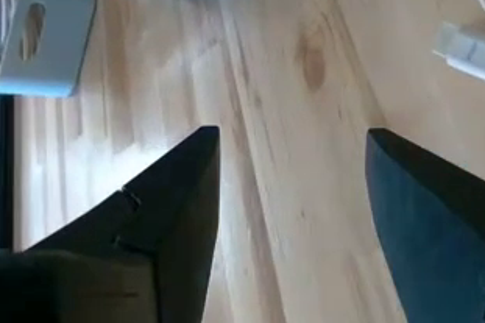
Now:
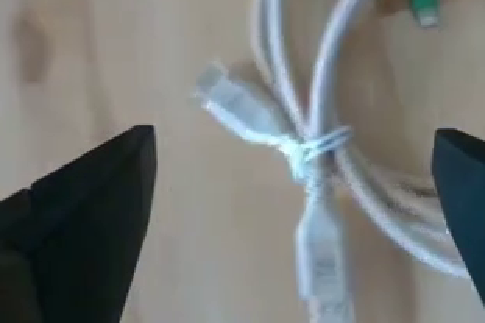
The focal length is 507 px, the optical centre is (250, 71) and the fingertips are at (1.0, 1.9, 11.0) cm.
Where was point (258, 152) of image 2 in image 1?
out of view
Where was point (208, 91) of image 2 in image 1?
[446, 50]
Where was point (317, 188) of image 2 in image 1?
out of view
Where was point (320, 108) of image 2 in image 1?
out of view
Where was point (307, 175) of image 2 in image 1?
out of view
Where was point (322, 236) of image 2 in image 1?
out of view
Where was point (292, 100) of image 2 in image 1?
out of view
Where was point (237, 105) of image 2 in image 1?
[475, 54]
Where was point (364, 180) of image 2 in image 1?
out of view
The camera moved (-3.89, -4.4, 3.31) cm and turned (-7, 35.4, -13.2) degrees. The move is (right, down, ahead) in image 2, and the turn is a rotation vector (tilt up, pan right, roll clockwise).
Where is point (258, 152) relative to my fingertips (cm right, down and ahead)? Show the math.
Same point in image 1: out of view, so can't triangulate
Depth by eye: about 21.3 cm
Right of the camera = (x - centre x) * depth / focal length = (258 - 250) * 21.3 / 507 = 0.3 cm
Down from the camera = (y - centre y) * depth / focal length = (152 - 71) * 21.3 / 507 = 3.4 cm
Offset = (right, down, depth) - fingertips = (0.3, 3.4, 21.3) - (1.0, 1.9, 11.0) = (-0.7, 1.5, 10.3) cm
Would the fingertips close on that exact spot? no
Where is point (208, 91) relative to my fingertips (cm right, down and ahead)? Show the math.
Same point in image 1: (446, 50)
Lens distortion: small
With the camera's turn undone = (446, 50) rotated by (7, -35.4, 13.2) degrees = (131, -4)
Shift in y = -4 - 91 = -95 px
Pixels from centre = -4 - 71 = -75 px
Depth = (focal length * move down - pixels from centre * move ahead) / shift = (507 * (-4.4) - (-75) * 3.31) / (-95) = (-2230.8 - (-248.25)) / (-95) = -1982.55 / (-95) = 20.9 cm
Right of the camera = (x - centre x) * depth / focal length = (208 - 250) * 20.9 / 507 = -1.7 cm
Down from the camera = (y - centre y) * depth / focal length = (91 - 71) * 20.9 / 507 = 0.8 cm
Offset = (right, down, depth) - fingertips = (-1.7, 0.8, 20.9) - (1.0, 1.9, 11.0) = (-2.7, -1.1, 9.9) cm
Would the fingertips close on that exact spot? no
